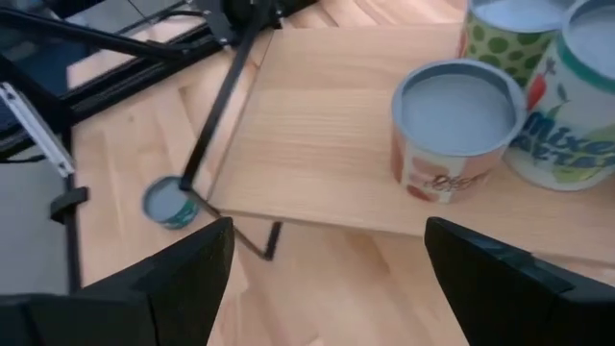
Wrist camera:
Operator: The surface at x=89, y=56 is how far from the camera?
[A] 0.647 metres [B] 0.299 metres [C] 0.138 metres [D] 0.064 metres
Robot: A
Operator: Answer this for the image: the surface at x=259, y=204 closer to the camera than the surface at x=256, y=258?
[A] Yes [B] No
Robot: A
Operator: Checking: how far is the surface at x=578, y=196 from my camera right now?
[A] 0.182 metres [B] 0.265 metres
Robot: A
Operator: Camera-to-surface at x=140, y=162 range?
[A] 0.205 metres [B] 0.309 metres [C] 0.465 metres [D] 0.702 metres
Robot: C
Operator: The surface at x=303, y=51 and the surface at x=88, y=266: which is further from the camera?
[A] the surface at x=303, y=51 [B] the surface at x=88, y=266
Robot: B
Operator: distance between the surface at x=89, y=56 and the surface at x=303, y=51?
[A] 0.589 metres [B] 0.979 metres [C] 1.628 metres
Robot: A
Operator: Any idea how far the surface at x=140, y=162 is from the surface at x=256, y=258?
[A] 0.355 metres [B] 0.736 metres [C] 0.511 metres [D] 0.247 metres
Robot: D
Operator: If I drew a straight line from the surface at x=88, y=266 to the surface at x=259, y=204, how long would it be?
[A] 0.315 metres [B] 0.077 metres [C] 0.038 metres [D] 0.155 metres
Robot: A
